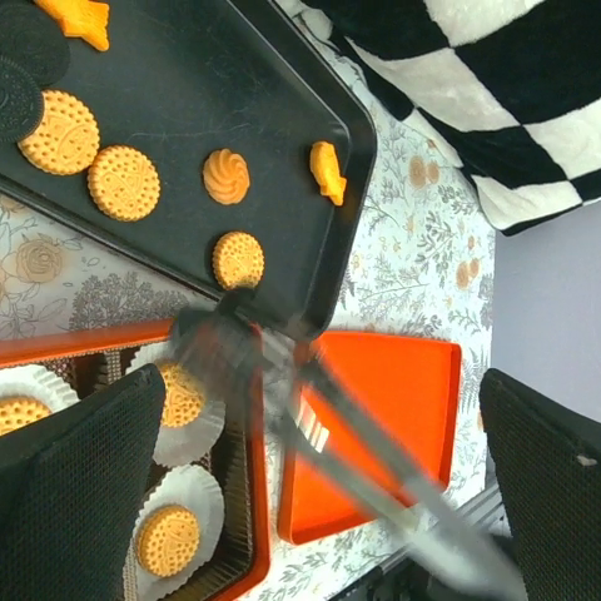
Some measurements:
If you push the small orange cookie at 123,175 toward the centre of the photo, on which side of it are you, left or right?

Left.

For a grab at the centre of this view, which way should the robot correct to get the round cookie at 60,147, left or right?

Left.

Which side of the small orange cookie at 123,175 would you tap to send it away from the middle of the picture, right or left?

Right.

